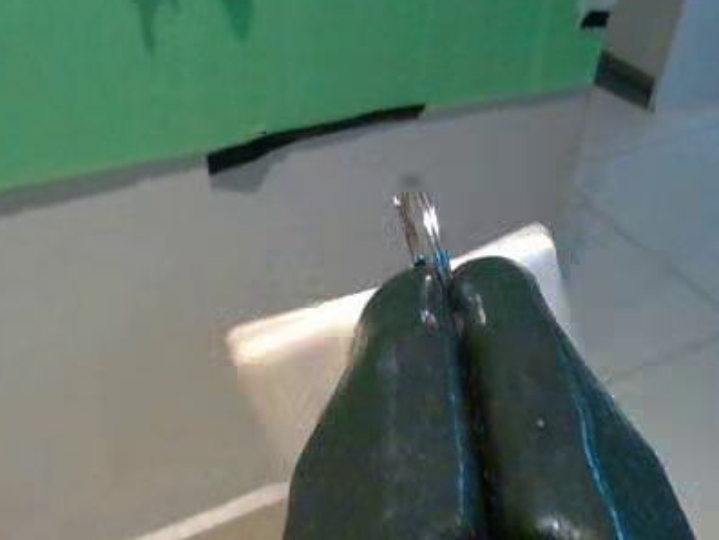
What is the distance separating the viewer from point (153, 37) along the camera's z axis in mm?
464

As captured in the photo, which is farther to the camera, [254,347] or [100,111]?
[100,111]

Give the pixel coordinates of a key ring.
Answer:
[419,227]

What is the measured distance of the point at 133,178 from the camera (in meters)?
0.522

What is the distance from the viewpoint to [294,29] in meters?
0.500

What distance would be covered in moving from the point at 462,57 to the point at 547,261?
0.487 metres

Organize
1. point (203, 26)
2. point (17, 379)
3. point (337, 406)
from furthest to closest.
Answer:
point (17, 379) > point (203, 26) > point (337, 406)

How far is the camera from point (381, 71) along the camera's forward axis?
21.79 inches

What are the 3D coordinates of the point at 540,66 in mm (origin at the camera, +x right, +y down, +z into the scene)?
(156, -176, 620)

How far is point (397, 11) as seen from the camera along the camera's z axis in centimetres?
52.7

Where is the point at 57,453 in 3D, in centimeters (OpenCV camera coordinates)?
(-26.5, 16.0, 66.7)

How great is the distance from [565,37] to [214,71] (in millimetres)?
306

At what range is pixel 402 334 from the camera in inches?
2.87

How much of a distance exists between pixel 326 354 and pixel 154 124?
1.417 feet

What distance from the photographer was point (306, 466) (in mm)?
69

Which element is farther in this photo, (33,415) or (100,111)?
(33,415)

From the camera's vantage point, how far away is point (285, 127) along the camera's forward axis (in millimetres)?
548

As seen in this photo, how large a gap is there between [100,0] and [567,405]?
44.5 centimetres
